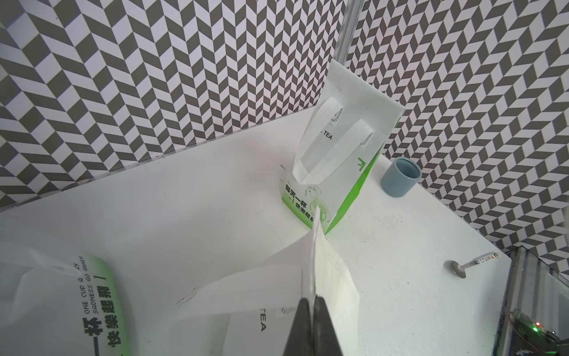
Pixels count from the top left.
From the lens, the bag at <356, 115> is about 27.0 cm away.
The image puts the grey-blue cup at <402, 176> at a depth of 47.3 cm.
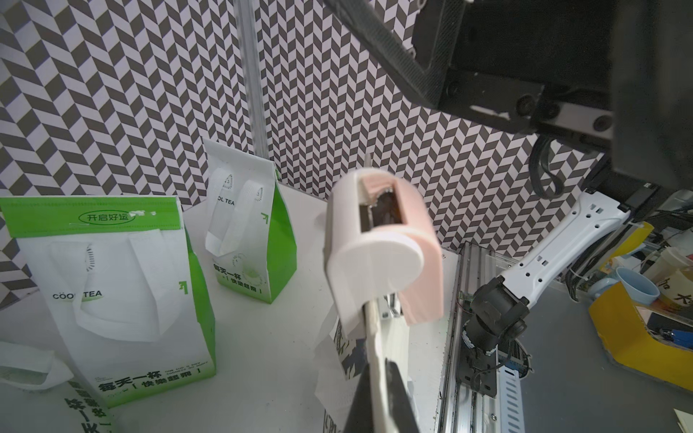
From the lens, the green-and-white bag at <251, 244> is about 39.6 cm away.
